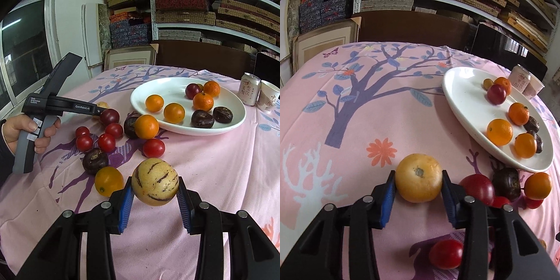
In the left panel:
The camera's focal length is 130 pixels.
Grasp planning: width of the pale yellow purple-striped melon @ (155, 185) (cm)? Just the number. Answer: 3.8
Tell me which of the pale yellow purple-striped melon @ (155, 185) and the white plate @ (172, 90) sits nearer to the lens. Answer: pale yellow purple-striped melon
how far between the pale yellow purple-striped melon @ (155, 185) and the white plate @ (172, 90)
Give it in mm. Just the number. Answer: 311
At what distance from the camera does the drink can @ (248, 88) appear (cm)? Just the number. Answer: 27.5
